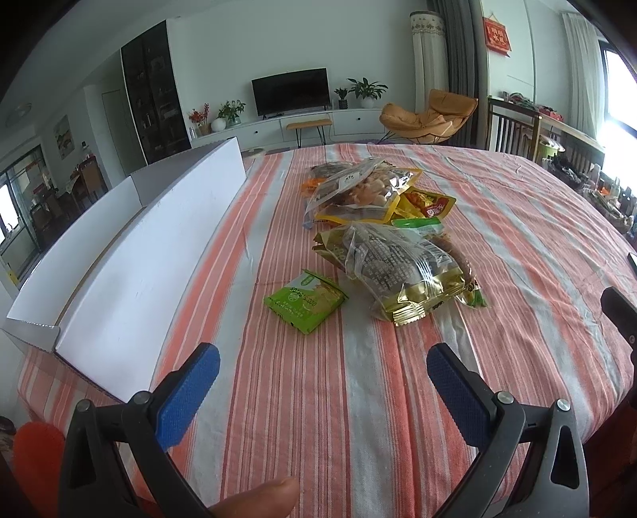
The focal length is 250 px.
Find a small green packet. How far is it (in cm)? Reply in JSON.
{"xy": [304, 301], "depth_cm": 20.8}
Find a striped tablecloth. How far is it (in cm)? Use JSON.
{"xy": [318, 399], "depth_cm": 15.3}
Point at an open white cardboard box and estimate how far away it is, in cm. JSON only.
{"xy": [119, 255], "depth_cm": 14.7}
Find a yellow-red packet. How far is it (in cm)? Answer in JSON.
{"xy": [428, 201], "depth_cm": 30.9}
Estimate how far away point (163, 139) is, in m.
2.37
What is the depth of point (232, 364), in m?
0.18
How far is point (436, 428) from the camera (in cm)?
12.4
